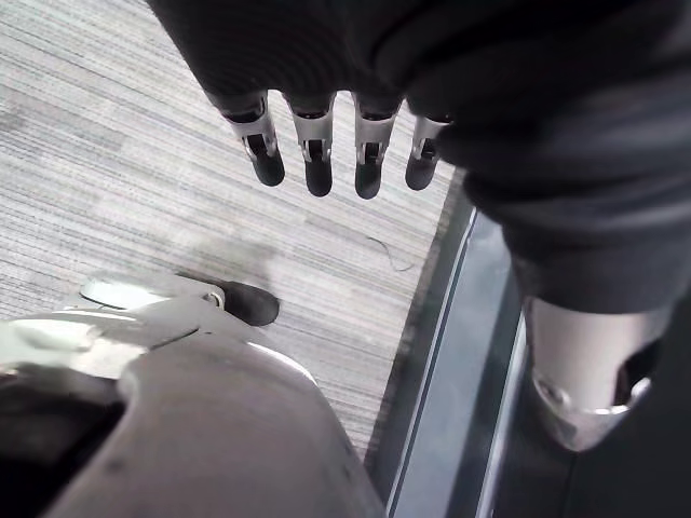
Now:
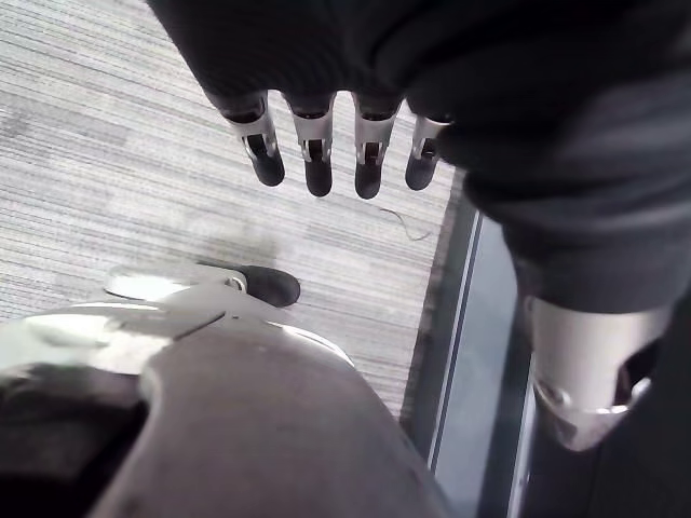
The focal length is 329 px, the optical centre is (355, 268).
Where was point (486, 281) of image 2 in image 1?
[462, 319]
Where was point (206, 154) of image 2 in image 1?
[200, 168]
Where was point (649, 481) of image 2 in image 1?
out of view
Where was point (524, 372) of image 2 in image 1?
[493, 414]
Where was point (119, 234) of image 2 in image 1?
[101, 238]
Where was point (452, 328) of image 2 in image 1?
[426, 364]
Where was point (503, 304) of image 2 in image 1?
[478, 344]
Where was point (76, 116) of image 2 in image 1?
[74, 117]
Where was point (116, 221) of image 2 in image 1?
[100, 224]
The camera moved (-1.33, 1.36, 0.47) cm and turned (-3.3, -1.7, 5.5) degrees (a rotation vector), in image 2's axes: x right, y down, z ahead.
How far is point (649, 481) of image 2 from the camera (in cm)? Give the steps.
Match in image 1: out of view, so can't triangulate
Depth ≈ 45.9 cm
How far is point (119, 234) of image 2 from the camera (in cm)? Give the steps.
Match in image 1: (101, 238)
Lens distortion: small
With the camera's turn undone = (101, 238) rotated by (3.3, 1.7, -5.5) degrees = (113, 243)
Disparity in y = 243 − 234 = 9 px, too small to triangulate
Depth ≈ 51.9 cm
